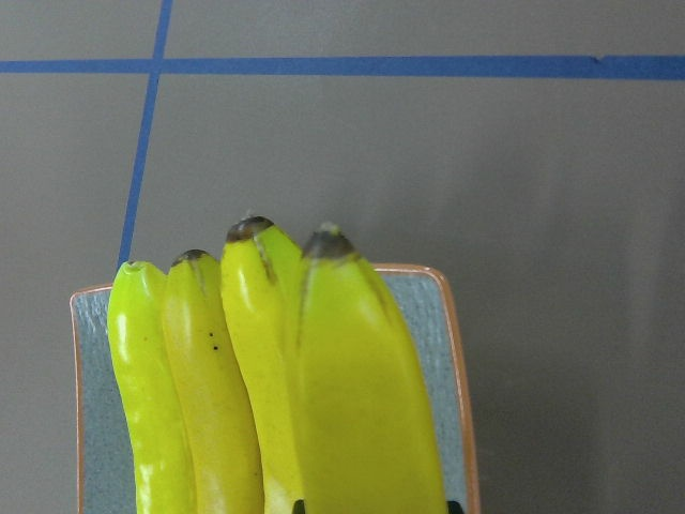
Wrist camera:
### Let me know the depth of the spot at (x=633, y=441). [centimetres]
About 20.0 cm from the camera.

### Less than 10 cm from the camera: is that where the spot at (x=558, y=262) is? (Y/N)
N.

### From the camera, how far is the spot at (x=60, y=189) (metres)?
Maybe 0.379 m.

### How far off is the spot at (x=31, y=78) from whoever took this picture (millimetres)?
Its depth is about 404 mm.

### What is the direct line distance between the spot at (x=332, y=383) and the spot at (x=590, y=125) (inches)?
Straight line: 6.5 in.

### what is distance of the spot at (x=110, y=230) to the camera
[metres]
Depth: 0.351 m.

